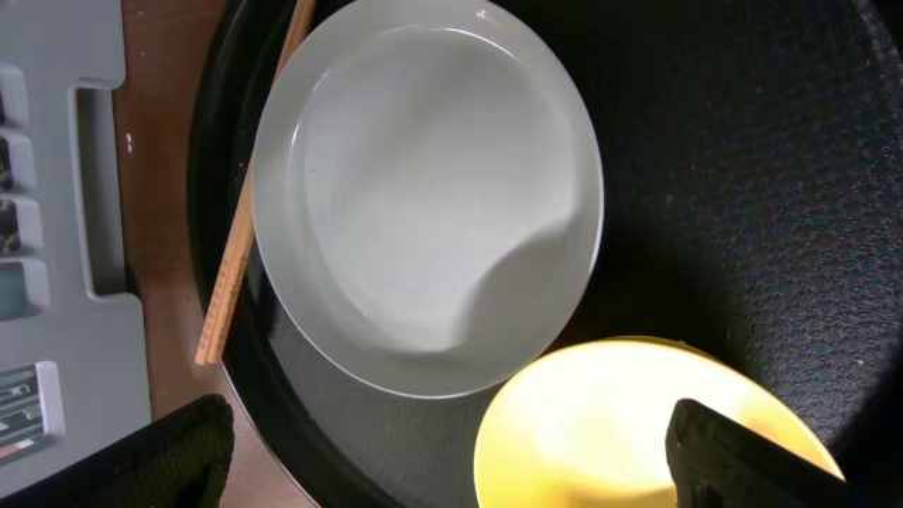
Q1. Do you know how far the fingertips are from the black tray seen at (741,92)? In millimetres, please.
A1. It's 158 millimetres.

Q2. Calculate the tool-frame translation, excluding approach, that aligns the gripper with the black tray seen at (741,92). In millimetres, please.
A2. The in-plane displacement from the gripper axis to the black tray seen at (741,92) amounts to 106 millimetres to the right and 56 millimetres up.

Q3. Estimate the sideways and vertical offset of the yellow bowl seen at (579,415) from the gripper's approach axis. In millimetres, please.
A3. The sideways and vertical offset from the gripper's axis to the yellow bowl seen at (579,415) is 58 millimetres to the right and 78 millimetres down.

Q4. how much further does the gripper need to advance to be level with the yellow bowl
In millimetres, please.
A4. Roughly 82 millimetres.

